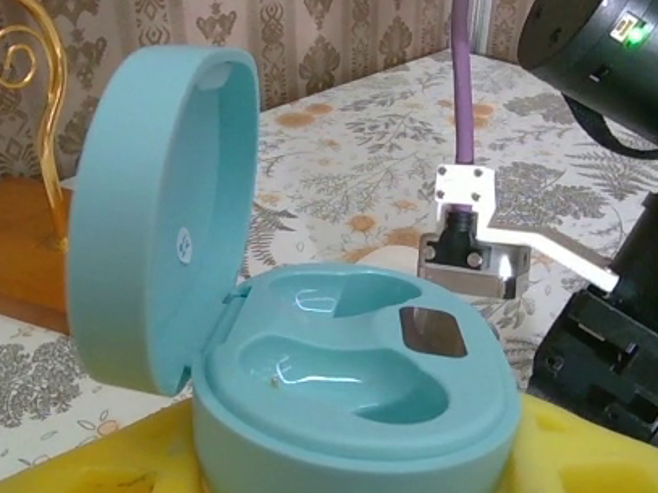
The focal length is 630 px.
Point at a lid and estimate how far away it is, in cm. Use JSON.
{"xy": [149, 223], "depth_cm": 5.6}
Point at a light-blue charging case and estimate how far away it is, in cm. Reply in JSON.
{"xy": [353, 450], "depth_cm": 5.9}
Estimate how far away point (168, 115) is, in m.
0.059
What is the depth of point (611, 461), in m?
0.068
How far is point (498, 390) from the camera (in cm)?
7.2
